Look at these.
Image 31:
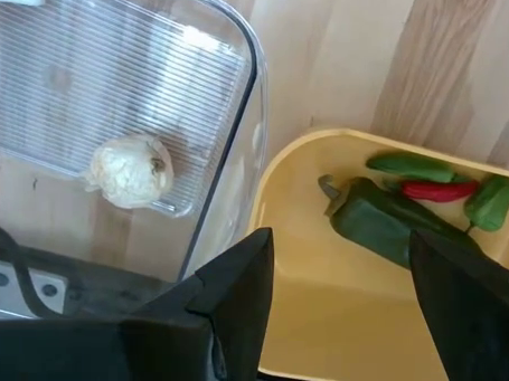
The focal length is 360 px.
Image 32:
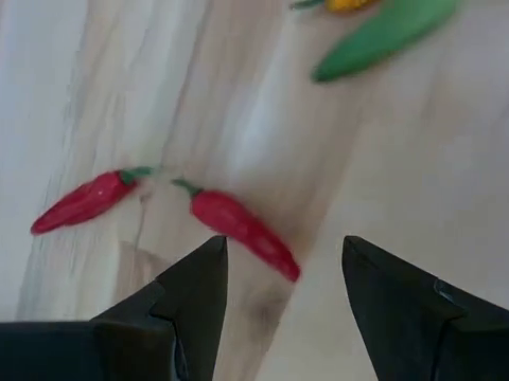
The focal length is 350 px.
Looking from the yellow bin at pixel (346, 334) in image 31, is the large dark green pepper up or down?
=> up
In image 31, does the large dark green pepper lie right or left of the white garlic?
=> right
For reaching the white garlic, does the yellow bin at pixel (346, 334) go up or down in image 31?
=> up
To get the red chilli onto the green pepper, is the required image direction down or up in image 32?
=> up
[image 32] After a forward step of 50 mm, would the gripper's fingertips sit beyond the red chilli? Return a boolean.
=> true
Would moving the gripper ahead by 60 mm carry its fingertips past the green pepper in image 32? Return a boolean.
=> true
